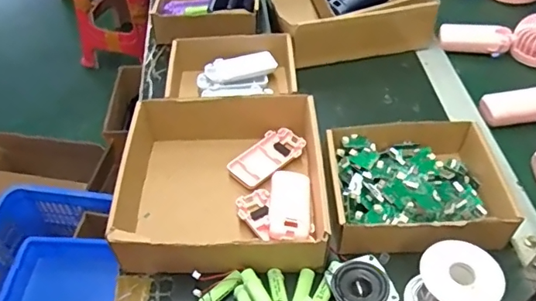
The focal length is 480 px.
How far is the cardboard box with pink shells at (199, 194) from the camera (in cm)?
54.1
